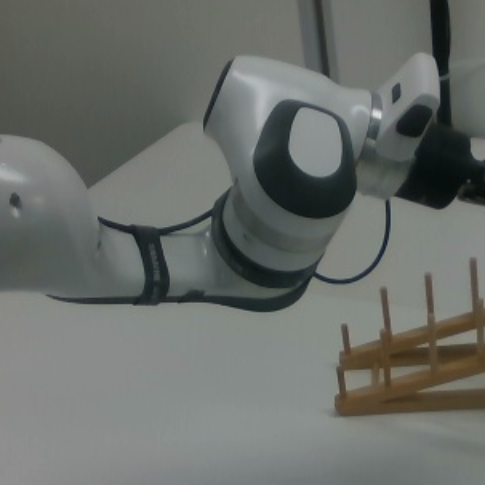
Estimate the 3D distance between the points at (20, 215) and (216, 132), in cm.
22.3
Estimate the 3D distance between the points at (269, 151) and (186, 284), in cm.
13.5
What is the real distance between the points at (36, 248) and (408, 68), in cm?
36.7
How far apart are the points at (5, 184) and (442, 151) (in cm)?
39.2
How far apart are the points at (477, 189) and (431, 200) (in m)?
0.05
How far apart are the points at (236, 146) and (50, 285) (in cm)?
19.4
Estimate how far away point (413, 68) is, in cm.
82.6
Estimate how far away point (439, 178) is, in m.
0.86
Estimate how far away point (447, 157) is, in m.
0.86
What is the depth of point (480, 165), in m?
0.87
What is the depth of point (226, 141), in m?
0.80
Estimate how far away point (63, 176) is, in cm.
66.8
